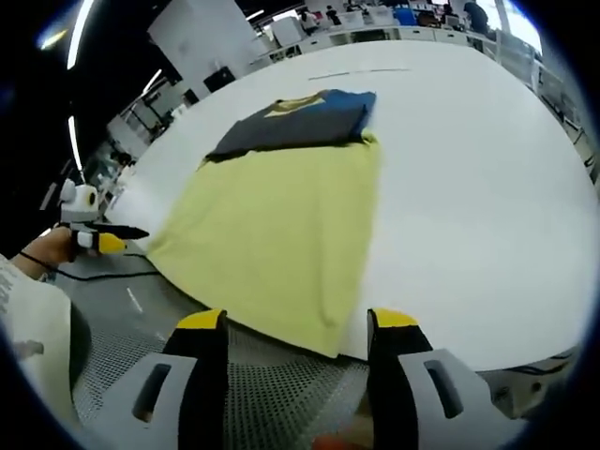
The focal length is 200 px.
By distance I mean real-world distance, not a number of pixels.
**Based on this photo, what's the distance between the point at (284, 275) and the point at (351, 216)?**
Approx. 82 mm

**Is it the case that the point at (409, 289) is closer to the camera than the point at (368, 223)?**
Yes

**What's the straight distance from the point at (409, 289) over to the point at (333, 333)?**
Approx. 66 mm

**Calculate the distance from the point at (303, 214) to the point at (321, 341).**
Approx. 125 mm

**Which is further off, the point at (284, 275) or the point at (321, 341)?**
The point at (284, 275)

**Where along the depth axis is the point at (333, 333), counting from the camera?**
Approx. 128 mm

